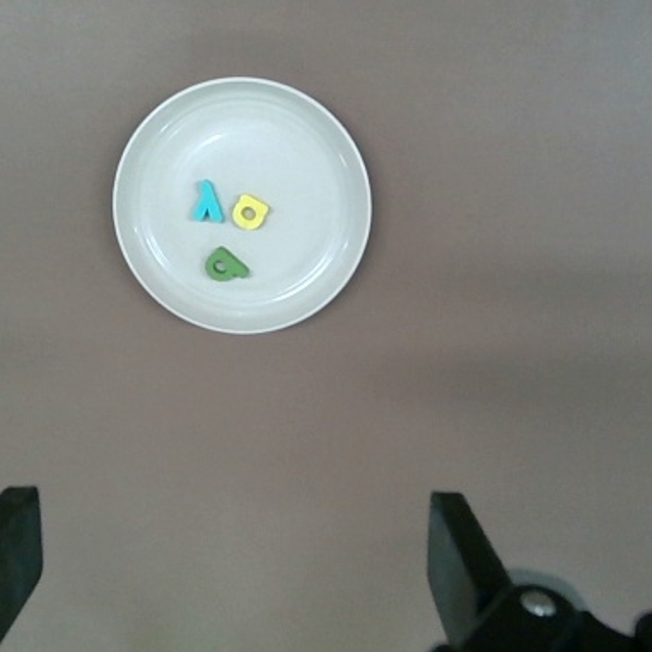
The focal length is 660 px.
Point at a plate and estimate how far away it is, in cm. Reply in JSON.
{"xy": [251, 135], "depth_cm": 51.4}
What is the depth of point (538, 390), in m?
0.561
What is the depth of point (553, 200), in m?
0.526
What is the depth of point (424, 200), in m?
0.528
